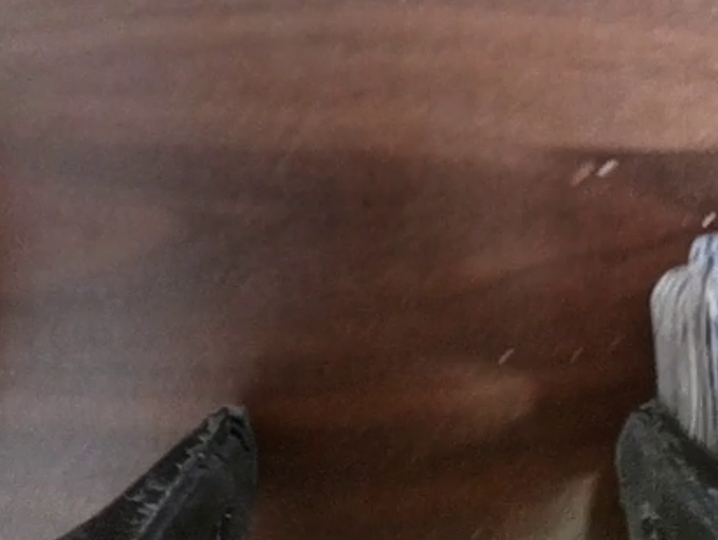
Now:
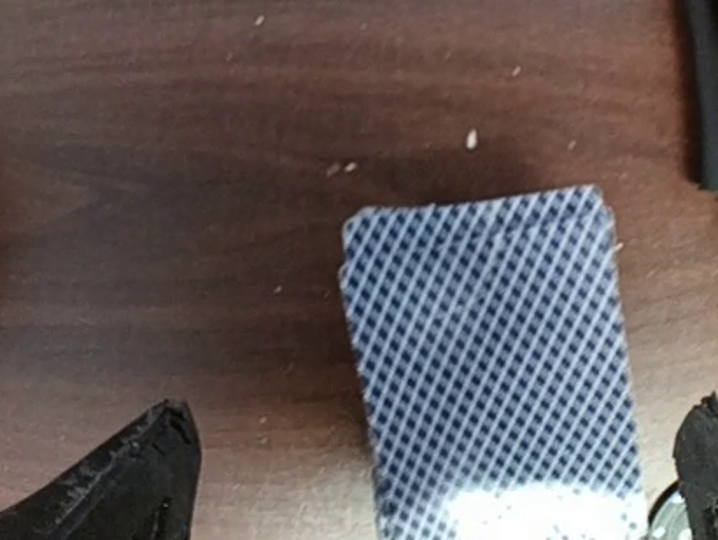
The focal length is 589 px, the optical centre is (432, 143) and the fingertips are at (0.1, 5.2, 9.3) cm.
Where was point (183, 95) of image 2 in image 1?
[329, 57]
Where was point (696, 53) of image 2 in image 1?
out of view
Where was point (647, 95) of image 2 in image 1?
out of view
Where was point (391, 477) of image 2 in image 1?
out of view
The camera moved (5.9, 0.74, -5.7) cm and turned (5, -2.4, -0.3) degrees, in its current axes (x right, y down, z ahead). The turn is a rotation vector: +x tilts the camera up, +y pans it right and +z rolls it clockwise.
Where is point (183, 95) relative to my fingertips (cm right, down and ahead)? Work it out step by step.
Same point in image 1: (329, 57)
Lens distortion: too large to triangulate
Depth by eye ≈ 16.2 cm
Right of the camera ≈ -7.3 cm
Down from the camera ≈ -1.4 cm
From the fingertips = (right, down, depth) - fingertips = (-7.3, -1.4, 16.2) - (0.1, 5.2, 9.3) = (-7.4, -6.6, 6.9) cm
Between the fingers? no
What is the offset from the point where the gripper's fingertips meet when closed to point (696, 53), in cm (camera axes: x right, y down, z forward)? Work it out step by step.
Same point in image 1: out of view, so can't triangulate
Depth by eye ≈ 16.2 cm
Right of the camera ≈ 7.9 cm
Down from the camera ≈ -2.7 cm
From the fingertips = (right, down, depth) - fingertips = (7.9, -2.7, 16.2) - (0.1, 5.2, 9.3) = (7.8, -7.9, 6.9) cm
Between the fingers? no
